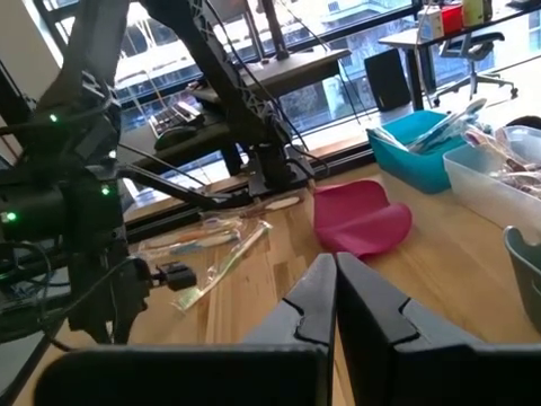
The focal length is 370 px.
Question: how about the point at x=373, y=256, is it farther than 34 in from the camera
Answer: no

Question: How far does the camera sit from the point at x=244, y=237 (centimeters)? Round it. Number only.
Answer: 59

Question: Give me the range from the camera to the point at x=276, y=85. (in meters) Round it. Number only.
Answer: 1.11

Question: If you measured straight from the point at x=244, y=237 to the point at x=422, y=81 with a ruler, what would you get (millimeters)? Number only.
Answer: 2248

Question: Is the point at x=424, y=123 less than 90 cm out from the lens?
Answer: yes

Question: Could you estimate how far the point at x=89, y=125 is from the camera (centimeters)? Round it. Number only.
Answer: 35

